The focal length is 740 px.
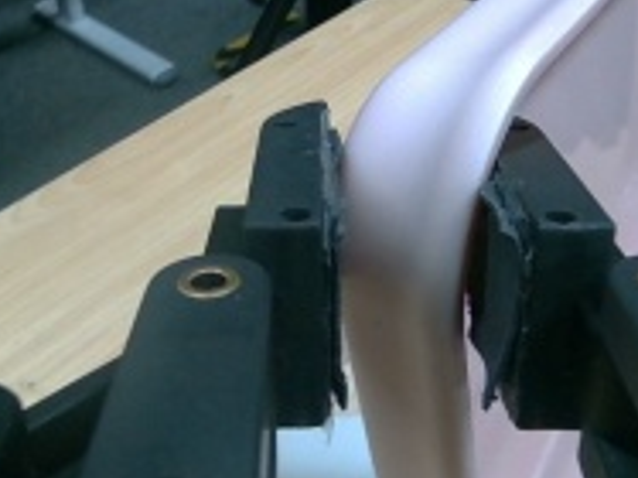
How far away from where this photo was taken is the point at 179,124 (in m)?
0.55

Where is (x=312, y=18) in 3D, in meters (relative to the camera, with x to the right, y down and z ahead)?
(-0.015, -0.508, 1.678)

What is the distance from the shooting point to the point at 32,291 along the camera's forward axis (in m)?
0.44

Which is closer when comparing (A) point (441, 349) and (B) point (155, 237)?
(A) point (441, 349)

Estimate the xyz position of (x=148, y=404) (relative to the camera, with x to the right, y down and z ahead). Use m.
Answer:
(-0.014, 0.013, 0.062)

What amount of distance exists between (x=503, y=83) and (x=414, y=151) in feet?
0.05

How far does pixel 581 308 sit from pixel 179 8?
203.3 cm

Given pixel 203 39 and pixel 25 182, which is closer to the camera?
pixel 25 182

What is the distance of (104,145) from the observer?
5.163 feet

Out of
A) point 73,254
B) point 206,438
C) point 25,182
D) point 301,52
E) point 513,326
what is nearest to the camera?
point 206,438

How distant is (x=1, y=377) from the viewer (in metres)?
0.40

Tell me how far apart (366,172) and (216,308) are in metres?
0.03

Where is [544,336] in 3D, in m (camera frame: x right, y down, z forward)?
(0.025, 0.011, 0.084)

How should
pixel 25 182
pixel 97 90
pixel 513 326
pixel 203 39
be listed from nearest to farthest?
1. pixel 513 326
2. pixel 25 182
3. pixel 97 90
4. pixel 203 39

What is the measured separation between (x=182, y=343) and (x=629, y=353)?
4.2 centimetres

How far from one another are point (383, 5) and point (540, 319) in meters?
0.63

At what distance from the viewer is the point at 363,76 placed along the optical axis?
23.06 inches

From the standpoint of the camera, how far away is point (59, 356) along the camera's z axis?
405 mm

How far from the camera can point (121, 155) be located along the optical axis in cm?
52.1

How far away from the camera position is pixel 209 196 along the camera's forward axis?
49.0 cm

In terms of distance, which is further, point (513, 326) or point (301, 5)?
point (301, 5)

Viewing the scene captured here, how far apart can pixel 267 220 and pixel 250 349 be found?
0.02m

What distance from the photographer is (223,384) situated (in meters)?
0.06
